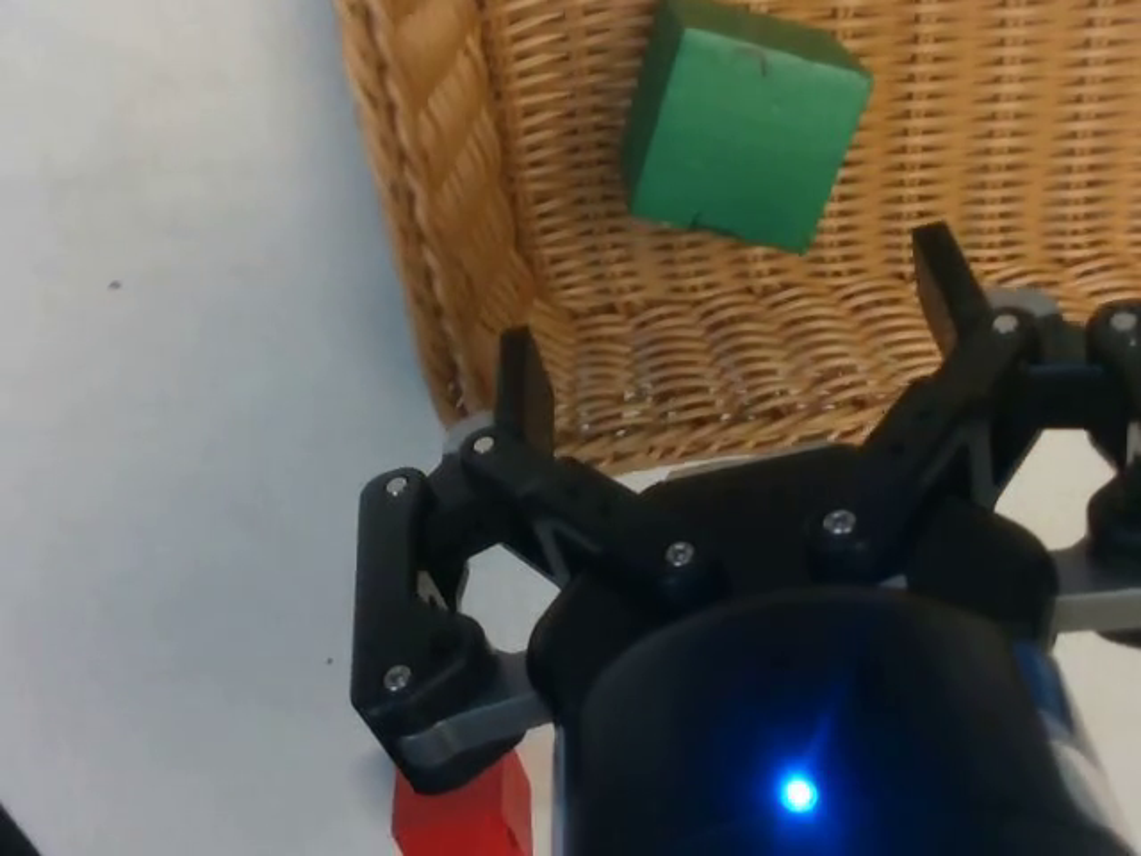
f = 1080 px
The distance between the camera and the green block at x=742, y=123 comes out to 27.4cm.
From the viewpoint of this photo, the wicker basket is 32.4cm away.
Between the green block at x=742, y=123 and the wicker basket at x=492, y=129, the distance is 8.4cm.
